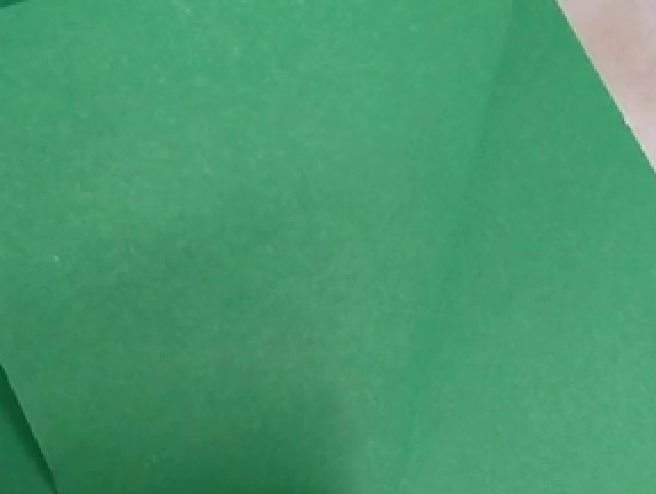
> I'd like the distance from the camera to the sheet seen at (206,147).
About 9.7 cm.
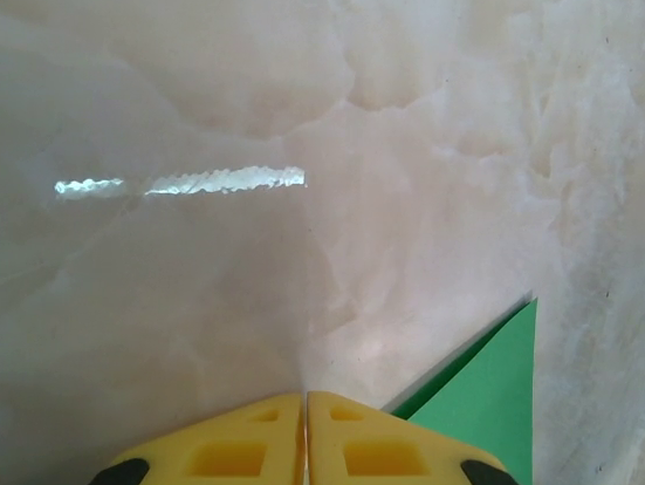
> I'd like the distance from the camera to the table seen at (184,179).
About 7.0 cm.
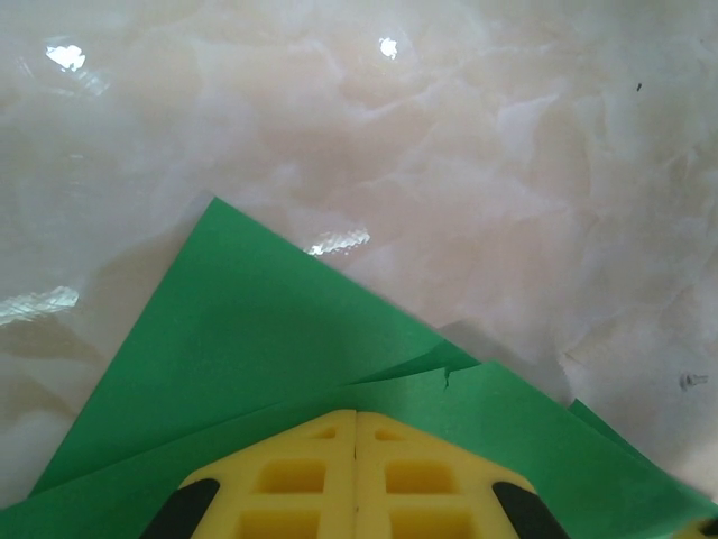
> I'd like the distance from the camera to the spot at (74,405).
About 7.6 cm.
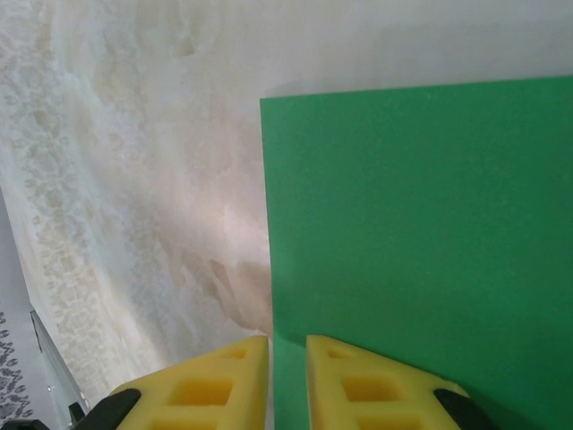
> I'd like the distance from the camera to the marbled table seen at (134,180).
About 14.9 cm.
